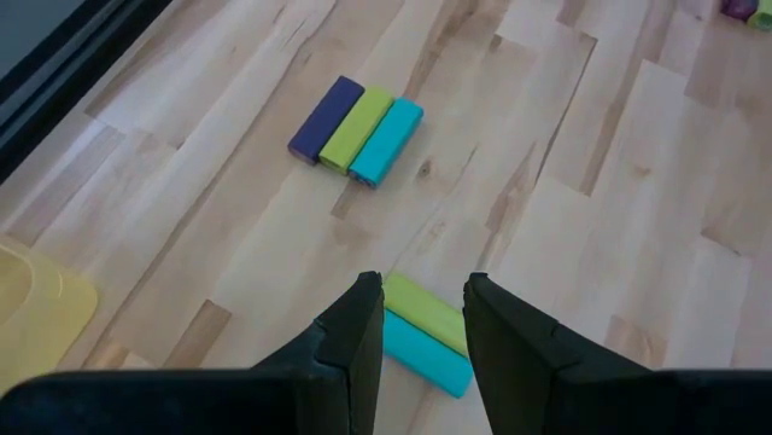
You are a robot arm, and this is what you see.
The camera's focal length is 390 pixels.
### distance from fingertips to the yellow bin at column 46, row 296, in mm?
The gap between the jaw tips and the yellow bin at column 46, row 296 is about 242 millimetres.

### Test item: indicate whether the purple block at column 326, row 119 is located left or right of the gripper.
Relative to the gripper, the purple block at column 326, row 119 is on the left.

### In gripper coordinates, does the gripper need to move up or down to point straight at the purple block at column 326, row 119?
For pointing at the purple block at column 326, row 119, the required vertical shift in the gripper's own frame is up.

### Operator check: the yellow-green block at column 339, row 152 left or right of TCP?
To center on the yellow-green block at column 339, row 152, the arm must translate left.

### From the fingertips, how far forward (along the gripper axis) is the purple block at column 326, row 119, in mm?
The forward offset of the purple block at column 326, row 119 from the gripper's fingertips along the gripper's pointing direction is 219 millimetres.

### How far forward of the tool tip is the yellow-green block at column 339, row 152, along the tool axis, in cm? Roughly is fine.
The yellow-green block at column 339, row 152 lies ahead of the gripper tips, along the gripper axis, by 20 centimetres.

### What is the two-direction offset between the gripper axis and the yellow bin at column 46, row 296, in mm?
The in-plane displacement from the gripper axis to the yellow bin at column 46, row 296 amounts to 211 millimetres to the left and 63 millimetres down.

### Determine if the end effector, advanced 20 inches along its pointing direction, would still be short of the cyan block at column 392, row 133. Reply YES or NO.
NO.

